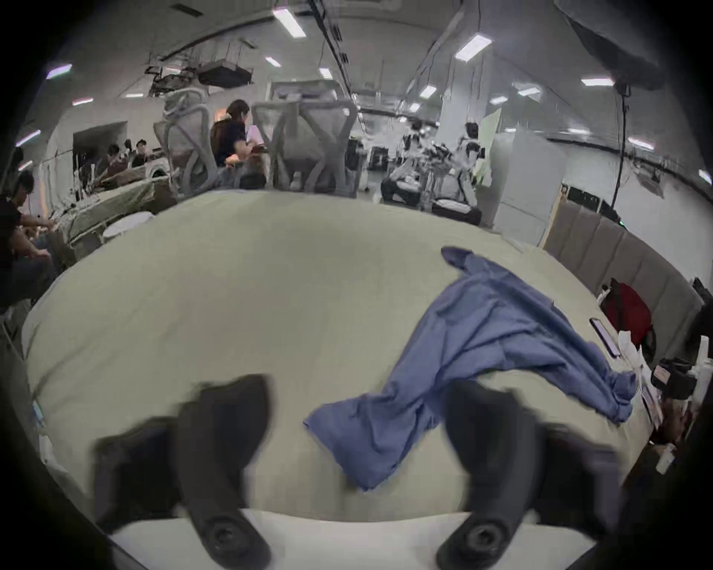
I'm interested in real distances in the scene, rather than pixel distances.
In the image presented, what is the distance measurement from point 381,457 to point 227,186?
1.650m

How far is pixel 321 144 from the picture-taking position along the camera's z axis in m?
0.829

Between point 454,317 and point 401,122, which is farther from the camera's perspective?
point 401,122

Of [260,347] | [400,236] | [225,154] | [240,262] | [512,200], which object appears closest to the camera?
[260,347]

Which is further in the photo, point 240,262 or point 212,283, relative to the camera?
point 240,262

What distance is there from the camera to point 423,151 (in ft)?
9.383

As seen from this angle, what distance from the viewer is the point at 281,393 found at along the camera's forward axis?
0.601ft

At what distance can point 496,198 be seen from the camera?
8.194 feet

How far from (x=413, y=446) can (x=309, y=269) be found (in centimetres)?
32.0

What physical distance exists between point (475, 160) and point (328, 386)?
3.020m

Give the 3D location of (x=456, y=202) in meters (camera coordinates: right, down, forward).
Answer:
(1.358, -1.140, 2.556)

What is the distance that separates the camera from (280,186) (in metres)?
0.978

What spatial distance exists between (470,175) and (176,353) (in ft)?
10.534

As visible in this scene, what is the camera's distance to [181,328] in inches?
8.44

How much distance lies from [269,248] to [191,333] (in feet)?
0.847

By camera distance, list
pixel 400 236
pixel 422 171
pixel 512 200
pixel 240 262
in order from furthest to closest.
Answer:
pixel 422 171 > pixel 512 200 > pixel 400 236 > pixel 240 262

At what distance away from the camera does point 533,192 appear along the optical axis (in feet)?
7.010

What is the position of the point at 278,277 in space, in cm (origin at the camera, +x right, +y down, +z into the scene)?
(-13.4, -1.4, 34.4)

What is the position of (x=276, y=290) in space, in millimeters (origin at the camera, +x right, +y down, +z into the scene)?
(-126, 8, 316)

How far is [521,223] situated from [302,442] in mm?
3543

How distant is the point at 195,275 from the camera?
31.2 centimetres

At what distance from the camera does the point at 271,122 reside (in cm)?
71.1

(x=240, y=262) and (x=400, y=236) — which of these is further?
(x=400, y=236)
